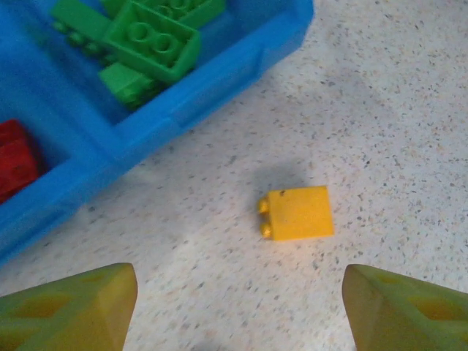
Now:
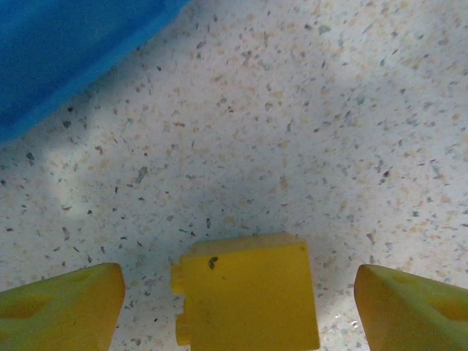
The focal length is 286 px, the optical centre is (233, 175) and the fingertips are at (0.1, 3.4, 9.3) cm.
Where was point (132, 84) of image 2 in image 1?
[227, 111]
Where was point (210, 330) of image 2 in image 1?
[281, 224]
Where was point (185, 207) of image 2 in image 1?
[257, 177]
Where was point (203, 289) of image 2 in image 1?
[278, 205]
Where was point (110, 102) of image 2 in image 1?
[216, 120]
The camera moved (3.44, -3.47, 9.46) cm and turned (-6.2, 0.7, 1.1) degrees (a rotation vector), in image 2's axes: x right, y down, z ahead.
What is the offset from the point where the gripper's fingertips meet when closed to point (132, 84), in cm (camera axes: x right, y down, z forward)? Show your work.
In image 1: (227, 111)
Lens distortion: small
With the camera's turn undone = (227, 111) rotated by (6.2, -0.7, -1.1) degrees = (222, 78)
Disparity in x = 222 - 132 = 90 px
Pixels from centre = 222 - 233 = -11 px
Depth = (focal length × move right - pixels from centre × move ahead) / disparity = (286 × 3.44 - (-11) × 9.46) / 90 = (983.84 - (-104.06)) / 90 = 1087.9 / 90 = 12.1 cm
Right of the camera = (x - centre x) × depth / focal length = (132 - 233) × 12.1 / 286 = -4.3 cm
Down from the camera = (y - centre y) × depth / focal length = (84 - 175) × 12.1 / 286 = -3.8 cm
From the fingertips = (right, down, depth) - fingertips = (-4.3, -3.8, 12.1) - (0.1, 3.4, 9.3) = (-4.4, -7.2, 2.8) cm
Would the fingertips close on that exact spot? no
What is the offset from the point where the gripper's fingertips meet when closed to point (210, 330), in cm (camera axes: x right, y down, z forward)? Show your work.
In image 1: (281, 224)
Lens distortion: small
With the camera's turn undone = (281, 224) rotated by (6.2, -0.7, -1.1) degrees = (277, 192)
Disparity in y = 192 - 330 = -138 px
Pixels from centre = 192 - 175 = 17 px
Depth = (focal length × move down - pixels from centre × move ahead) / disparity = (286 × (-3.47) - 17 × 9.46) / (-138) = (-992.42 - 160.82) / (-138) = -1153.24 / (-138) = 8.4 cm
Right of the camera = (x - centre x) × depth / focal length = (210 - 233) × 8.4 / 286 = -0.7 cm
Down from the camera = (y - centre y) × depth / focal length = (330 - 175) × 8.4 / 286 = 4.6 cm
From the fingertips = (right, down, depth) - fingertips = (-0.7, 4.6, 8.4) - (0.1, 3.4, 9.3) = (-0.8, 1.2, -0.9) cm
Would the fingertips close on that exact spot? yes
